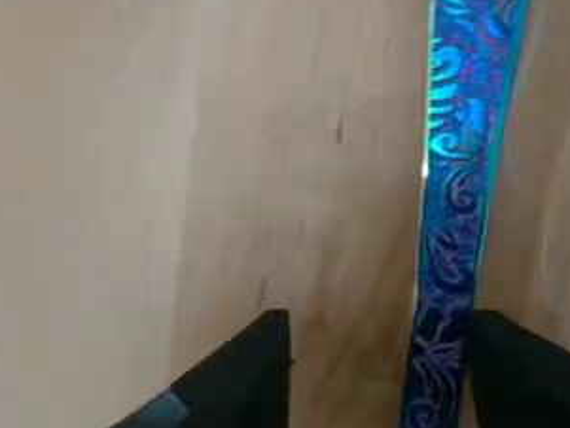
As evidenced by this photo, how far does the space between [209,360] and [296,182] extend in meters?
0.041

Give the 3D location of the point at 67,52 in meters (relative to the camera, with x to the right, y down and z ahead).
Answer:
(-0.042, -0.031, 0.123)

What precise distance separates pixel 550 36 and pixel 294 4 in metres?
0.046

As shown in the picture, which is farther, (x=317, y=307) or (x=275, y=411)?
(x=317, y=307)

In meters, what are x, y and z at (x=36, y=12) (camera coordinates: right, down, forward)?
(-0.048, -0.039, 0.125)

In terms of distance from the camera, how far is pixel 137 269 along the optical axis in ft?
0.388

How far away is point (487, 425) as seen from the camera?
92mm

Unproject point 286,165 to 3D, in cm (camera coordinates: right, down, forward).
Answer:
(0.1, -0.9, 11.4)

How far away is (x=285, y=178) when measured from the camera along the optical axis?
11.4 centimetres

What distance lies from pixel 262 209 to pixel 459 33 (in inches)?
1.83

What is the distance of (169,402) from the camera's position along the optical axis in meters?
0.072

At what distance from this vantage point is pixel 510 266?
0.105m

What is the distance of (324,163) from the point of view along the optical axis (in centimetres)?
11.3

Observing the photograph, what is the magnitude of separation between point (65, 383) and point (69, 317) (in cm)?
1.3

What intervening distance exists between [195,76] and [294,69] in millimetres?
19

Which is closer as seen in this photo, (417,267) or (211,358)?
(211,358)

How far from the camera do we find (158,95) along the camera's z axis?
0.119m

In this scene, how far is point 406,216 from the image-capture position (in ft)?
0.360

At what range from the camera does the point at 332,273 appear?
0.112m

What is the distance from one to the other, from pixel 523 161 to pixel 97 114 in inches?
3.15
